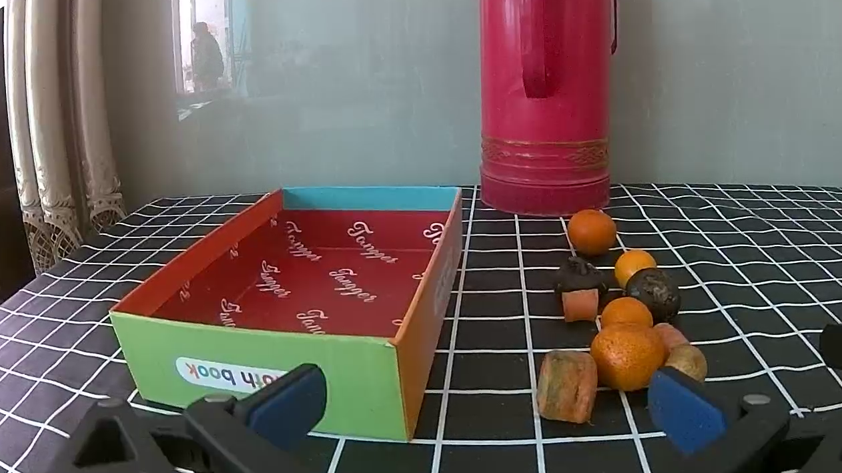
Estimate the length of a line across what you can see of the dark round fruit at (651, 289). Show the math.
True size ~ 3.9 cm
Edges: (634, 273), (677, 313)
Apparent size = sqrt((677 - 634)**2 + (313 - 273)**2) = 59 px
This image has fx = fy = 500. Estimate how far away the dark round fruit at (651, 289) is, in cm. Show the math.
Depth = focal length * true size / apparent size = 500 * 3.9 / 59 = 33.1 cm
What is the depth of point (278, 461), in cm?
6.9
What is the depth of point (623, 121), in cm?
62.9
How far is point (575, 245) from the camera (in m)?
0.416
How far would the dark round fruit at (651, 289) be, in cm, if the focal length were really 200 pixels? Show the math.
Depth = focal length * true size / apparent size = 200 * 3.9 / 59 = 13.2 cm
